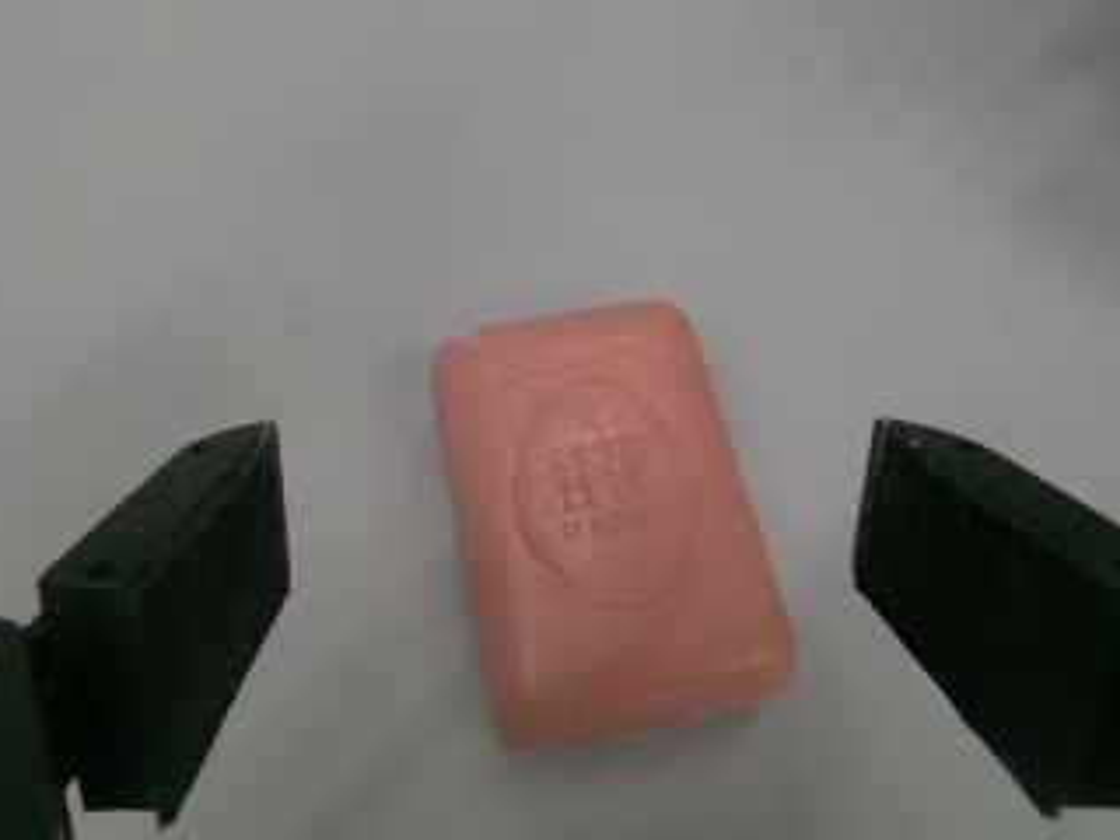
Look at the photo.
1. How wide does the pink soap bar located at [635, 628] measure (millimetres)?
Looks like 51 mm.
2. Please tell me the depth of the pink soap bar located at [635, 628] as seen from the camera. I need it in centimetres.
Close to 12.5 cm.
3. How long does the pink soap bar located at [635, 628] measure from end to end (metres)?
Approximately 0.075 m.
